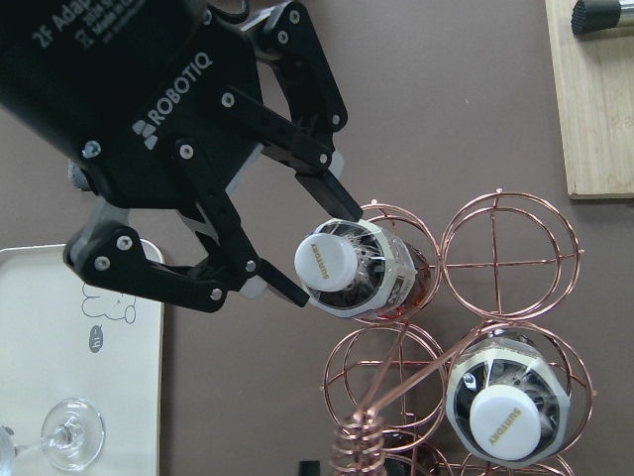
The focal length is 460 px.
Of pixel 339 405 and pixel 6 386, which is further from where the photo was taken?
pixel 6 386

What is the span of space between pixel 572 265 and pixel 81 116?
43.0 centimetres

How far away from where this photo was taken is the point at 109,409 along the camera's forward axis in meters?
0.467

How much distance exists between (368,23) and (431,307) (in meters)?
0.324

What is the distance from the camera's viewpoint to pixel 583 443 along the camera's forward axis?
40.0 cm

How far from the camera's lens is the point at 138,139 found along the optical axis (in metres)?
0.159

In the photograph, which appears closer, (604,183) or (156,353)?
(604,183)

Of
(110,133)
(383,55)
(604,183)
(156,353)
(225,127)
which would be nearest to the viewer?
(110,133)

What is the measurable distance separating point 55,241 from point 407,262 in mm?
418

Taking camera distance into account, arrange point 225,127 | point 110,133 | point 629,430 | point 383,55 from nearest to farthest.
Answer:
point 110,133, point 225,127, point 629,430, point 383,55

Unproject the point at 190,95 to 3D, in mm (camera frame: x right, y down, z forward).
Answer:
(-46, -52, 166)

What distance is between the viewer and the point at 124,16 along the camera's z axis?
141mm

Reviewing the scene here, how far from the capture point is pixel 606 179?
429 millimetres

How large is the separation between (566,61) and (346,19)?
23.8 cm

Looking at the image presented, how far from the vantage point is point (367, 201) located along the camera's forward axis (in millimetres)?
476

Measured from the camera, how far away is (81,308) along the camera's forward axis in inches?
19.49

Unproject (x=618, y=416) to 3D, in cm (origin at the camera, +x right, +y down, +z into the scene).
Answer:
(26.3, 15.4, 40.1)

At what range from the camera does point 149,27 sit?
147 mm

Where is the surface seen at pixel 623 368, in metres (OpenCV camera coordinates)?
(0.273, 0.114, 0.408)

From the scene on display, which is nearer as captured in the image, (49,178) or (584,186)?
(584,186)

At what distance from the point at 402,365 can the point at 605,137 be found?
292mm

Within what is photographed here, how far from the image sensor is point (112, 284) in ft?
0.536

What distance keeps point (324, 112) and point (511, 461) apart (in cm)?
21.6
